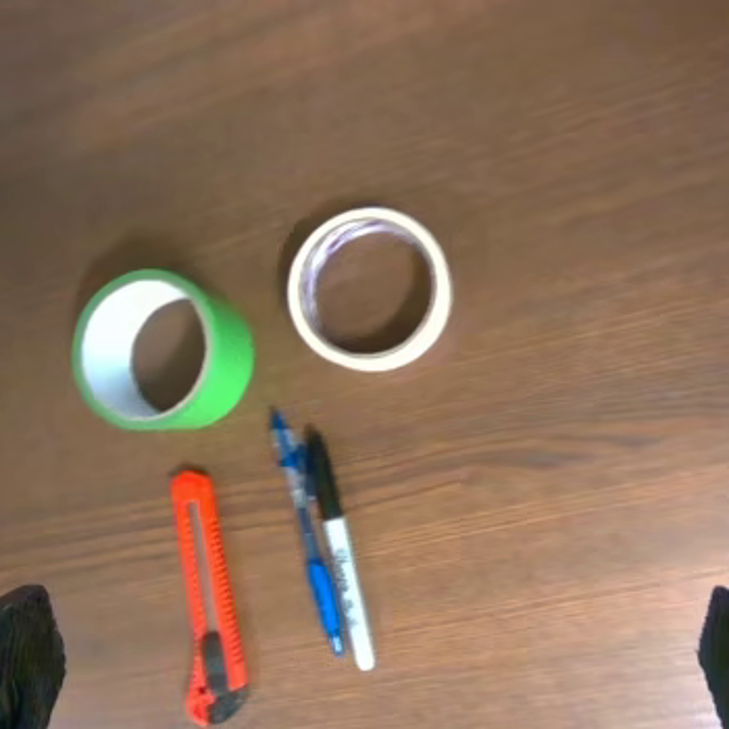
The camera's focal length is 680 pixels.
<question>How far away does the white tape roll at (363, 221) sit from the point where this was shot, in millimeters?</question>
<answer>393</answer>
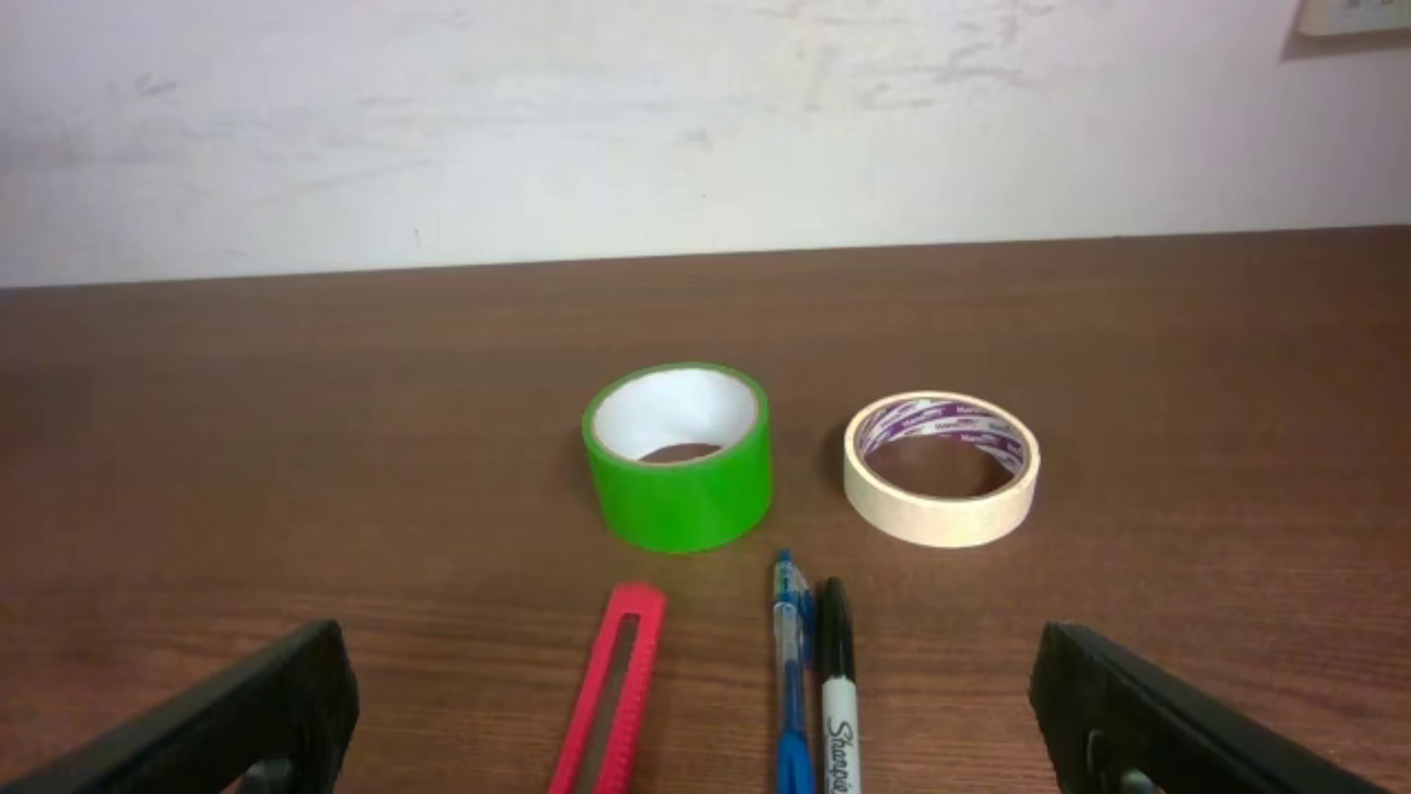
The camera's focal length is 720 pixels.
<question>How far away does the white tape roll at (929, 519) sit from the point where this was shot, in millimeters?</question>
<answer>319</answer>
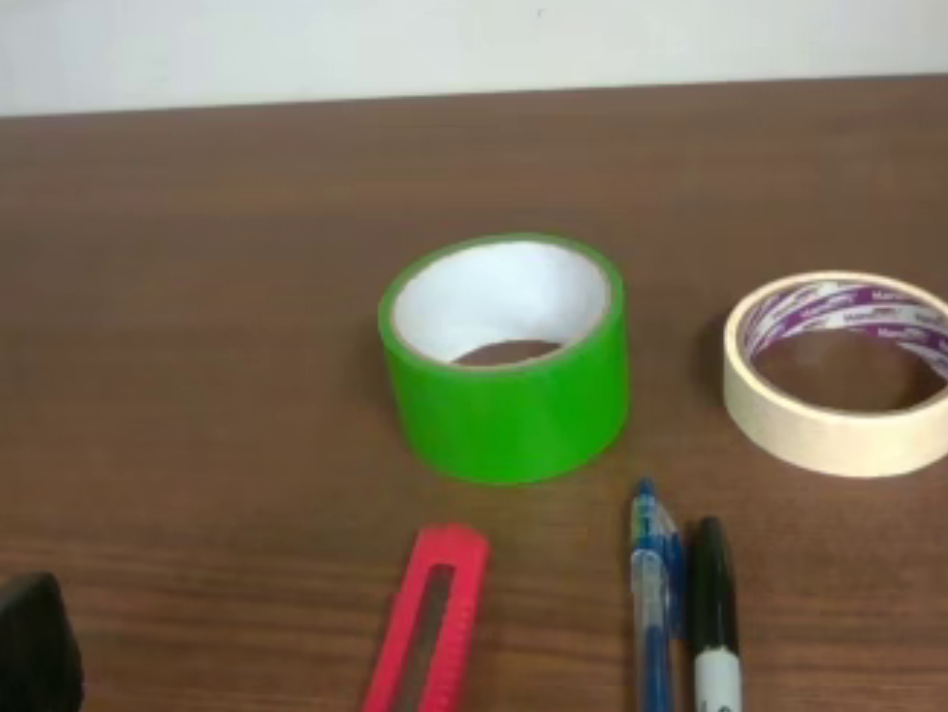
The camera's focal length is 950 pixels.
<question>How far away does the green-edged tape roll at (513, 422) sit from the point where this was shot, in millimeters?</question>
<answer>322</answer>
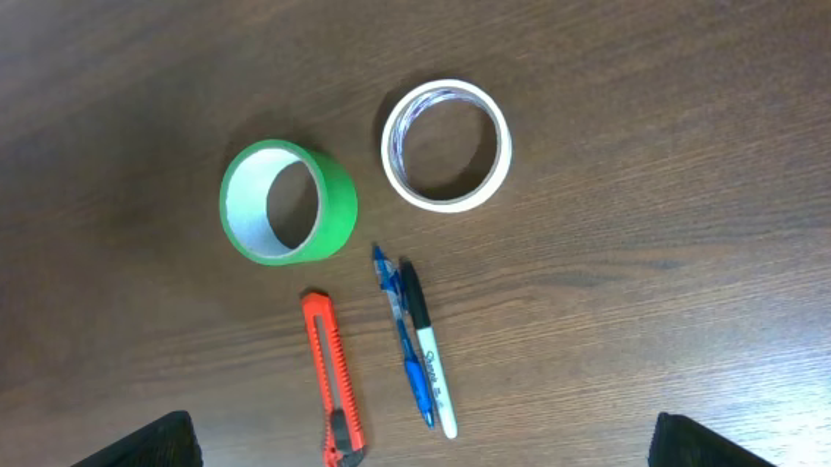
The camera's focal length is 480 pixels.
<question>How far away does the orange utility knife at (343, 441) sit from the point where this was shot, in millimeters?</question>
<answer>380</answer>
